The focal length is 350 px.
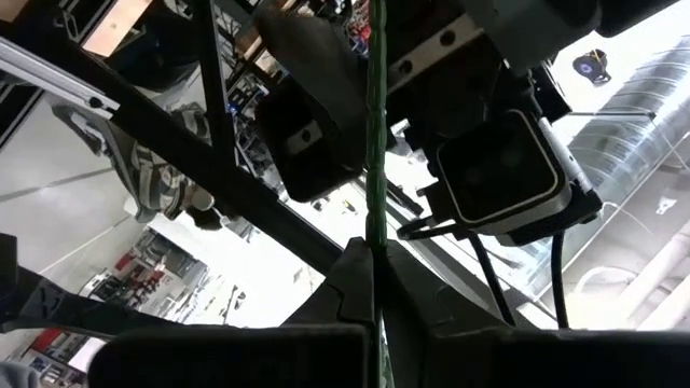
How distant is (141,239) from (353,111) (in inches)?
218.70

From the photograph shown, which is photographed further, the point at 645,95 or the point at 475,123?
the point at 645,95

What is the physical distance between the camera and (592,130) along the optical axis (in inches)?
98.64

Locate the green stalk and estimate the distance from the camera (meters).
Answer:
(375, 233), 0.106 meters

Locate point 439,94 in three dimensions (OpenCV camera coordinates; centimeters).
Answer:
(4.1, -4.6, 15.6)

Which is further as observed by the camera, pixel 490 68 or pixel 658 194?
pixel 658 194

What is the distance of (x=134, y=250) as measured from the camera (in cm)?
483.6

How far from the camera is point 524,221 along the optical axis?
0.556ft

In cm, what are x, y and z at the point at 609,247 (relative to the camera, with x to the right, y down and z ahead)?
(163.8, 31.5, 215.9)

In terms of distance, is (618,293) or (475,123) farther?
(618,293)

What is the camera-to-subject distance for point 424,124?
0.548 ft

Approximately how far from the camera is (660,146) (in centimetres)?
221.9

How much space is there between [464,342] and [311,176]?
147 mm

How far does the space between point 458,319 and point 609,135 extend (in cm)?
294.7

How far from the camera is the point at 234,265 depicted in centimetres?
473.0

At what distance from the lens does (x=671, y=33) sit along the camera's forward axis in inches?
98.26

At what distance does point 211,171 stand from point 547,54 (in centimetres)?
33.1

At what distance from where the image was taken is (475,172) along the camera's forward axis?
0.168 m
